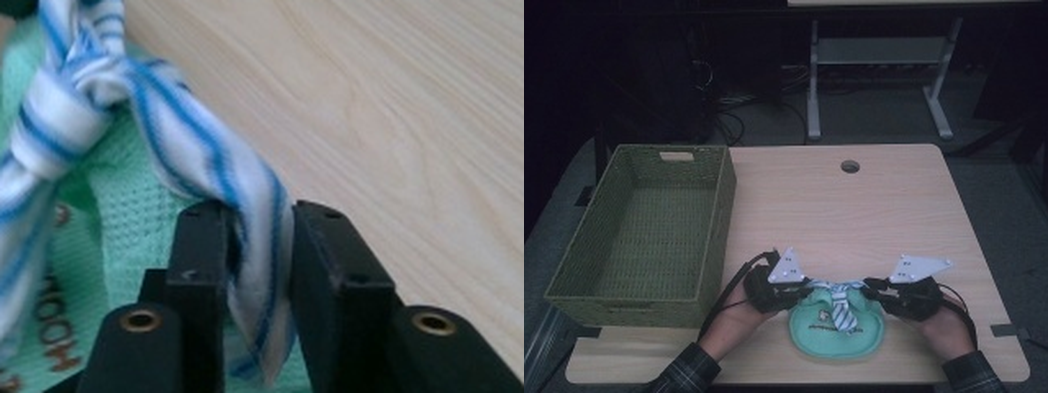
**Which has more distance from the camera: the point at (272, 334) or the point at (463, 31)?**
the point at (463, 31)

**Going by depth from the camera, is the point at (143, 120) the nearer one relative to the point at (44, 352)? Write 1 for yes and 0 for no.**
1

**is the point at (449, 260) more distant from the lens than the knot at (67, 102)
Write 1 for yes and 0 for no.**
1

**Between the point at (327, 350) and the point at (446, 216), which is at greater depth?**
the point at (446, 216)

